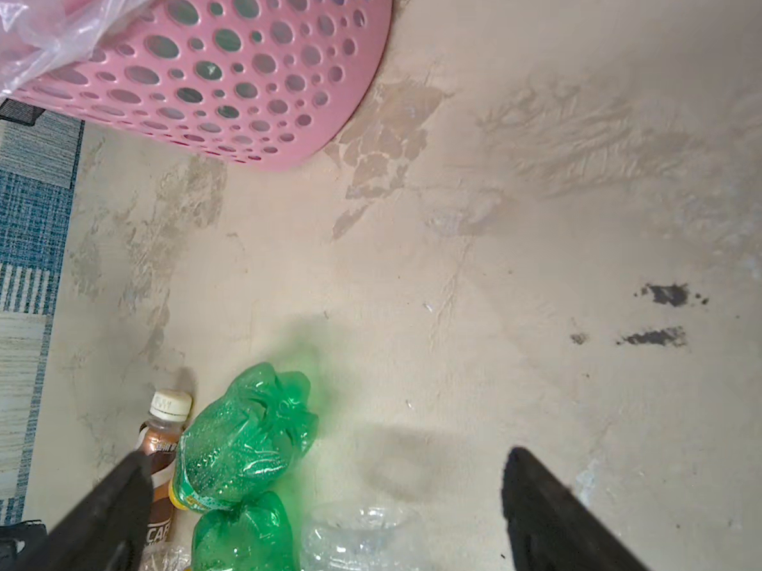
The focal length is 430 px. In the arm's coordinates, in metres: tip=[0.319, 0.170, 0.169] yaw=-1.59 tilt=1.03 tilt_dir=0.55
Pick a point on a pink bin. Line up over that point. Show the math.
Pink bin: pixel (237, 73)
Where the gripper would land: (538, 433)
Gap right in the picture ≈ -0.098 m
Gap up in the picture ≈ 0.177 m
Picture right, in the arm's axes = (cos(yaw), sin(yaw)) = (cos(-1.59), sin(-1.59)) = (-0.019, -1.000)
Picture up, in the arm's axes = (-sin(yaw), cos(yaw)) = (1.000, -0.019)
Move = gap right · picture right + gap up · picture up = -0.098 · (-0.019, -1.000) + 0.177 · (1.000, -0.019) = (0.179, 0.095) m
Goal = tip + move = (0.319, 0.170) + (0.179, 0.095) = (0.498, 0.265) m
Distance to move = √(0.179² + 0.095²) = 0.203 m
Lined up before moving (within 0.02 m)? 0.203 ≥ 0.02, so no
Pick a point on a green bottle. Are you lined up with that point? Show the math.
Green bottle: pixel (241, 443)
Where the gripper would land: (538, 433)
Gap right in the picture ≈ -0.138 m
Gap up in the picture ≈ -0.007 m
Picture right, in the arm's axes = (cos(yaw), sin(yaw)) = (cos(-1.59), sin(-1.59)) = (-0.019, -1.000)
Picture up, in the arm's axes = (-sin(yaw), cos(yaw)) = (1.000, -0.019)
Move = gap right · picture right + gap up · picture up = -0.138 · (-0.019, -1.000) + (-0.007) · (1.000, -0.019) = (-0.004, 0.138) m
Goal = tip + move = (0.319, 0.170) + (-0.004, 0.138) = (0.315, 0.308) m
Distance to move = √((-0.004)² + 0.138²) = 0.138 m
Lined up (within 0.02 m)? 0.138 ≥ 0.02, so no
